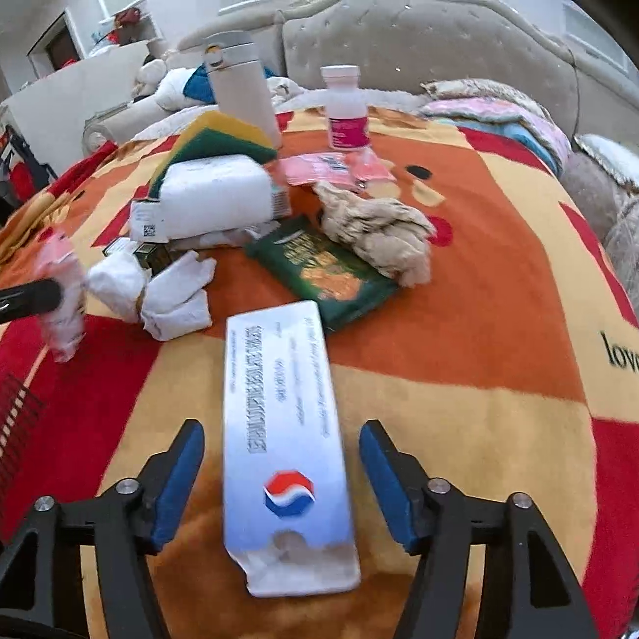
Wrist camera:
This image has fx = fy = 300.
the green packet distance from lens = 16.7 cm
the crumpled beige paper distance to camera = 14.9 cm
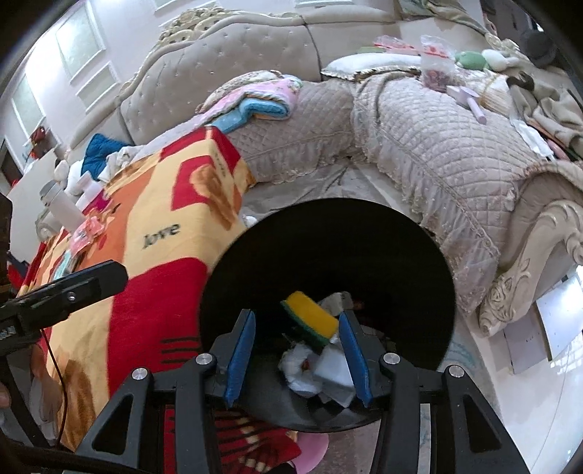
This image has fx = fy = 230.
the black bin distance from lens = 18.5 cm
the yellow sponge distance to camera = 23.4 cm
